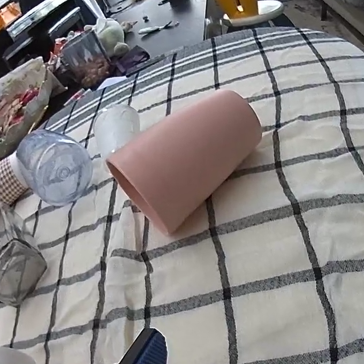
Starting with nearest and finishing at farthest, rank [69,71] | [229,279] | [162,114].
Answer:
1. [229,279]
2. [162,114]
3. [69,71]

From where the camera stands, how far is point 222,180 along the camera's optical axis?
24.1cm

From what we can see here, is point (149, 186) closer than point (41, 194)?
Yes

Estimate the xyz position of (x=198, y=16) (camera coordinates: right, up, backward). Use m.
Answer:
(0.018, 0.516, -0.943)

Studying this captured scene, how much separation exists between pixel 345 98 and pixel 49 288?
32.3 centimetres

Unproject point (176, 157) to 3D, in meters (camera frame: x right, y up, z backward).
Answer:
(-0.004, 0.016, -0.218)

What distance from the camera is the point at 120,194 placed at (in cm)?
31.4

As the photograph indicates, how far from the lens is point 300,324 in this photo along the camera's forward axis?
0.535ft

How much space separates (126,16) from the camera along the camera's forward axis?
138.6 centimetres

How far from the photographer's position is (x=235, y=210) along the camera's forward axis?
0.785ft

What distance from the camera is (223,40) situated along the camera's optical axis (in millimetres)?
462

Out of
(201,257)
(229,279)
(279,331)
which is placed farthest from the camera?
(201,257)

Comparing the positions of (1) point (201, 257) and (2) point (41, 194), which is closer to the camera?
(1) point (201, 257)

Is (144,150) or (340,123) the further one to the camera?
(340,123)

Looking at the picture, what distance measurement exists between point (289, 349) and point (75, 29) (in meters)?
3.170

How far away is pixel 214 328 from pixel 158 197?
8.8cm

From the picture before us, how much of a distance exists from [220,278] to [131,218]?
0.102 meters

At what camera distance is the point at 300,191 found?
224 millimetres

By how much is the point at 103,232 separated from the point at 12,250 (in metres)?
0.088

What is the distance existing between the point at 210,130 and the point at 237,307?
0.121 m

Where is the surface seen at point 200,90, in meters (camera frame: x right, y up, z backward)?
(0.017, 0.108, -0.381)

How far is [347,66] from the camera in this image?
1.010 ft

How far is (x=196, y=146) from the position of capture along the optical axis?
22.4 cm
